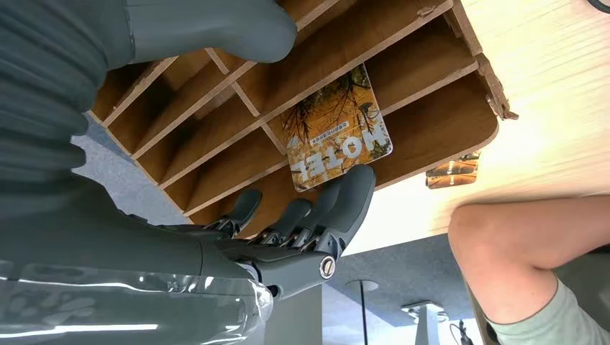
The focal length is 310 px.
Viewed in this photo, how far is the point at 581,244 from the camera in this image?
29.4cm

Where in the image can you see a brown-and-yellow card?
(334, 129)

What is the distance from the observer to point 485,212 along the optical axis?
0.32 meters

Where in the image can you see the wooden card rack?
(431, 116)

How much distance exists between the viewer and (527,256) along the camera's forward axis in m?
0.30
